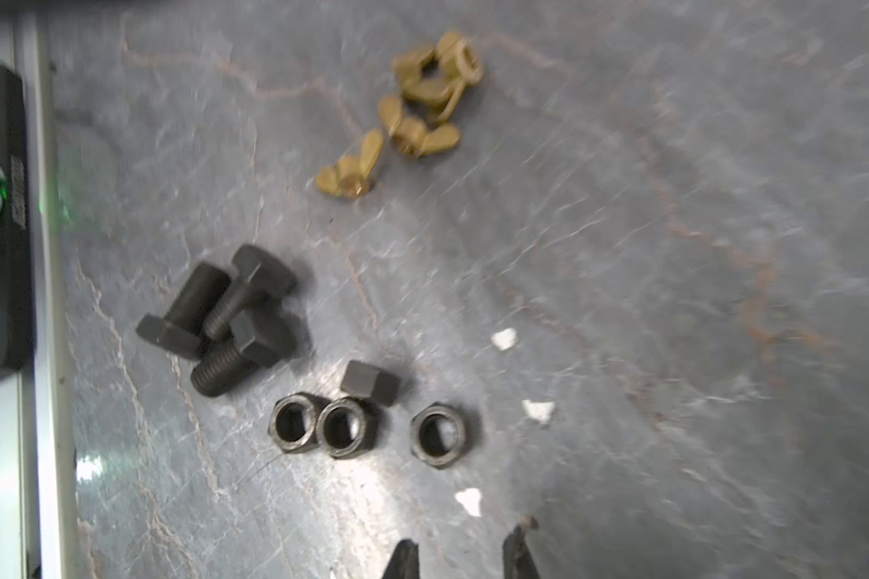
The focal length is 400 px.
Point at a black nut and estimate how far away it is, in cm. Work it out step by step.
Pixel: (346, 422)
Endpoints: (319, 439), (374, 415)
Span in pixels = √((374 - 319)² + (439 - 415)²) = 60 px
Real span ≈ 2.3 cm
Depth = focal length · real span / span in pixels = 400 · 2.3 / 60 = 15.3 cm
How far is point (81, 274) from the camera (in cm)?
21.5
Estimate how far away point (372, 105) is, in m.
0.21
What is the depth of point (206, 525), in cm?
16.8
